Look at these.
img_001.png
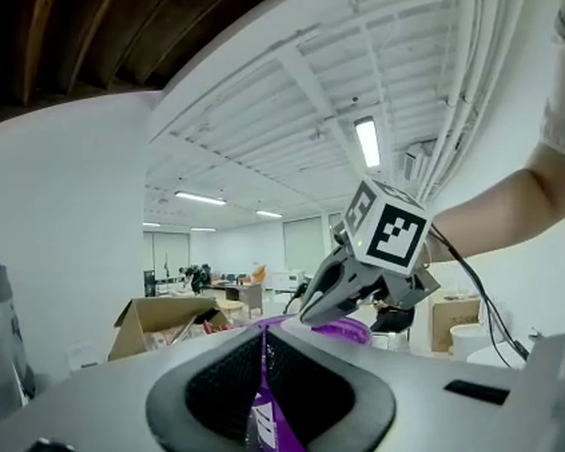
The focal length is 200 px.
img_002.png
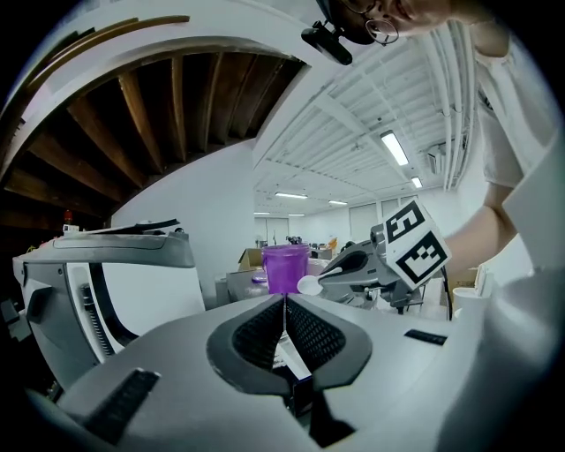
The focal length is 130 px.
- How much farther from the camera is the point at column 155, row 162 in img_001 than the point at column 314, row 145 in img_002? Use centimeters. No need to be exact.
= 44
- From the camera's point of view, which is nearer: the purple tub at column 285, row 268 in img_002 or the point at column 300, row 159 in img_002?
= purple tub at column 285, row 268 in img_002
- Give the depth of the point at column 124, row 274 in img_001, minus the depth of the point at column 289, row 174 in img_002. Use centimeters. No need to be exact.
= -209
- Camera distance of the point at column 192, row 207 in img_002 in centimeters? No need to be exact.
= 137
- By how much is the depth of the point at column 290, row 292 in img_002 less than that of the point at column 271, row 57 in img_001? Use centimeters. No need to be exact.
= 72
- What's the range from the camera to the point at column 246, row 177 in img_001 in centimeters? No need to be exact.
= 349
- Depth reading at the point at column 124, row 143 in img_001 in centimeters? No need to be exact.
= 114
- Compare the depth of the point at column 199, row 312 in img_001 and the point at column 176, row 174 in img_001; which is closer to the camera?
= point at column 199, row 312 in img_001
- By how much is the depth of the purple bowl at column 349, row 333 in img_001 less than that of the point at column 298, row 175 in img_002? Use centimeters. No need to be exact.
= 302
